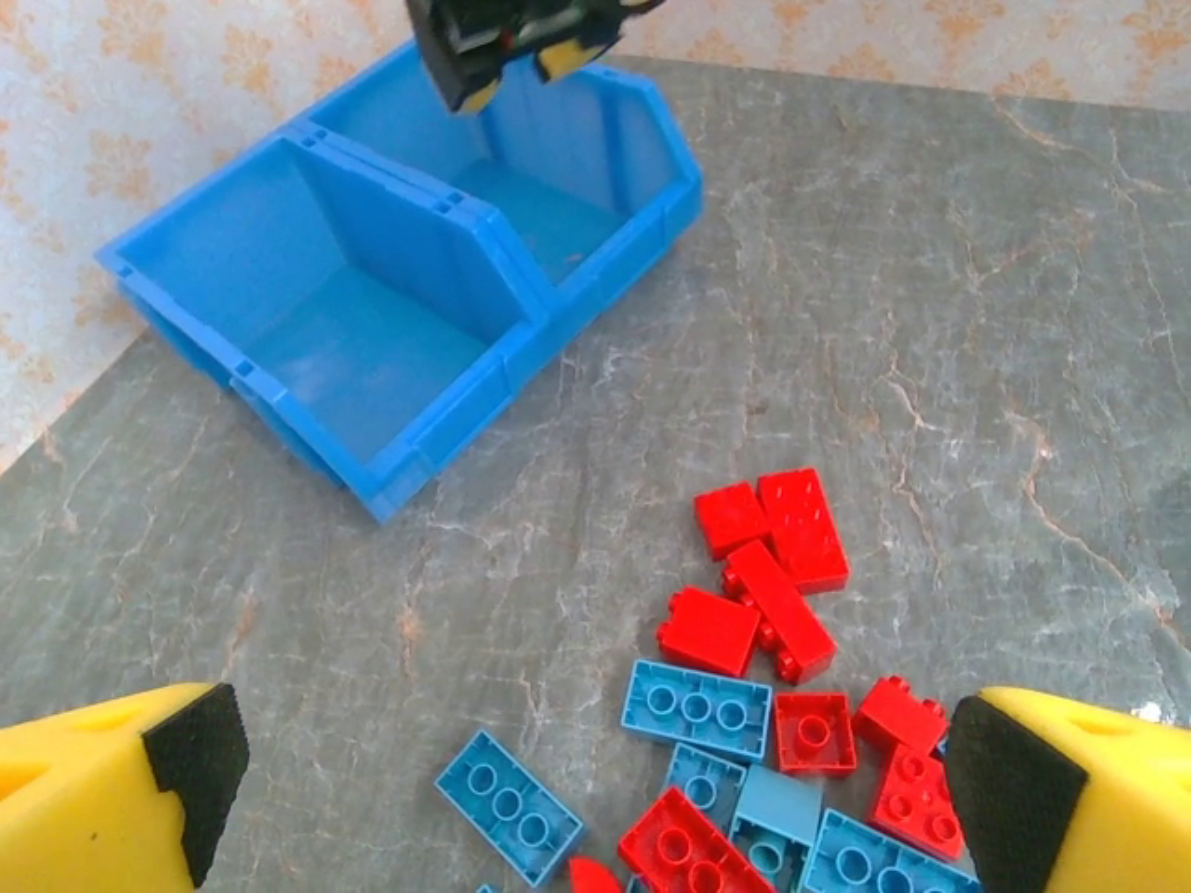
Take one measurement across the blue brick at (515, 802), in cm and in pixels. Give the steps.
Real size ≈ 3.1 cm
Edges: (484, 834), (537, 781)
Size in pixels = √((537 - 484)² + (834 - 781)²) = 75 px
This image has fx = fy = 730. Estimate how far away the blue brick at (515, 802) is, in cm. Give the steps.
Depth = focal length · real size / size in pixels = 730 · 3.1 / 75 = 30.2 cm
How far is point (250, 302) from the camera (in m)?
0.53
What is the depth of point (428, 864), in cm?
33.1
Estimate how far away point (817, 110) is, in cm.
59.9
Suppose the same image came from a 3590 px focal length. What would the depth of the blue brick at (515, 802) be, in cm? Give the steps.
Depth = focal length · real size / size in pixels = 3590 · 3.1 / 75 = 148.4 cm
